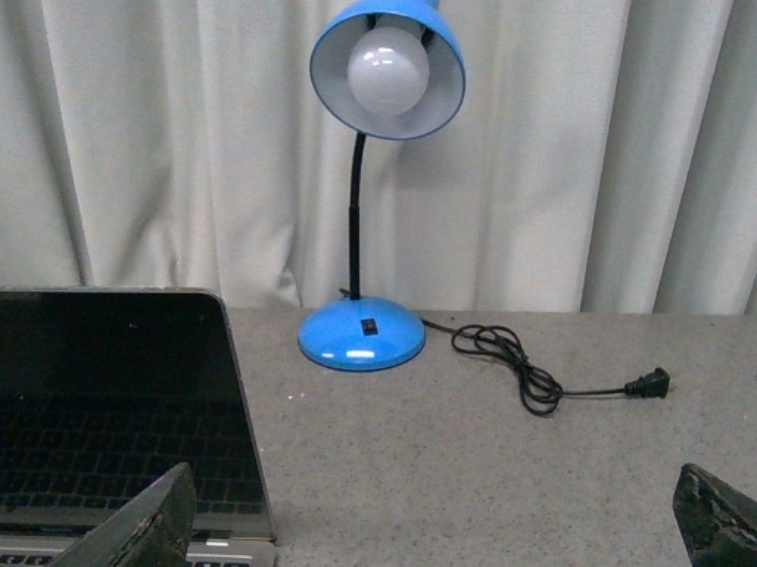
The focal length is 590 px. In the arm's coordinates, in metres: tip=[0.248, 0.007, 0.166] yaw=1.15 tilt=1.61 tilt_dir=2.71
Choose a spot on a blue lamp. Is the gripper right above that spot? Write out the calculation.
Blue lamp: pixel (382, 77)
Spot straight below the gripper: below the picture
Offset right in the picture ~ -0.002 m
Offset up in the picture ~ 0.376 m
Picture right, in the arm's axes = (cos(yaw), sin(yaw)) = (cos(1.15), sin(1.15)) = (0.408, 0.913)
Picture up, in the arm's axes = (-sin(yaw), cos(yaw)) = (-0.913, 0.408)
Move = offset right * picture right + offset up * picture up = -0.002 * (0.408, 0.913) + 0.376 * (-0.913, 0.408) = (-0.344, 0.152) m
New position = tip + move = (0.248, 0.007) + (-0.344, 0.152) = (-0.096, 0.159) m
Length of the move = sqrt((-0.344)**2 + 0.152**2) = 0.376 m
Lined up (within 0.02 m)? 0.376 >= 0.02, so no
